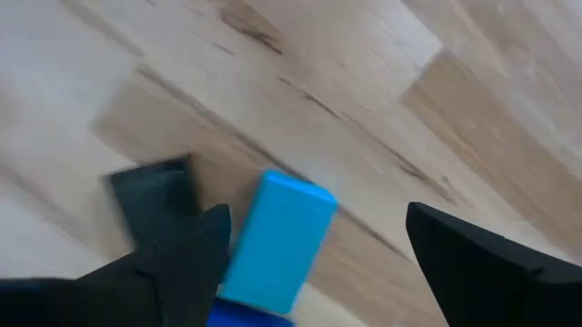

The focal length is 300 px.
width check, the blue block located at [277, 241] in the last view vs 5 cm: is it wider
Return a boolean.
false
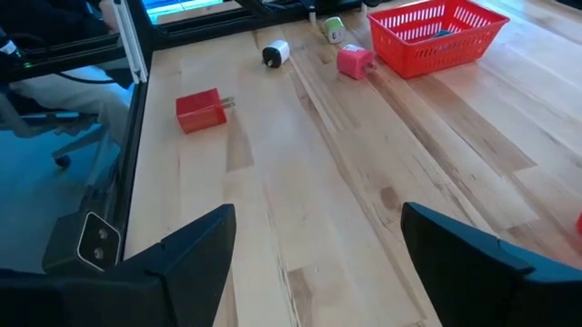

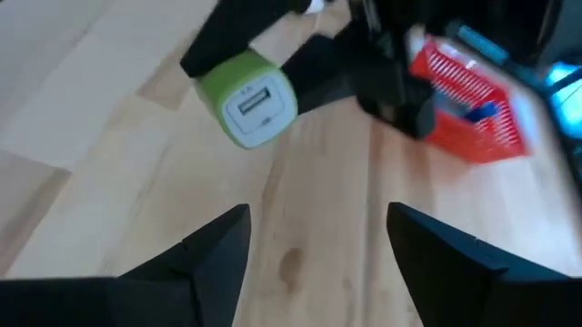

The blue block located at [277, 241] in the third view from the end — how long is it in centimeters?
about 6.4 cm
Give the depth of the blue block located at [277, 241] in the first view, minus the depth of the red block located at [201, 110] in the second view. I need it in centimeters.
-22.8 cm
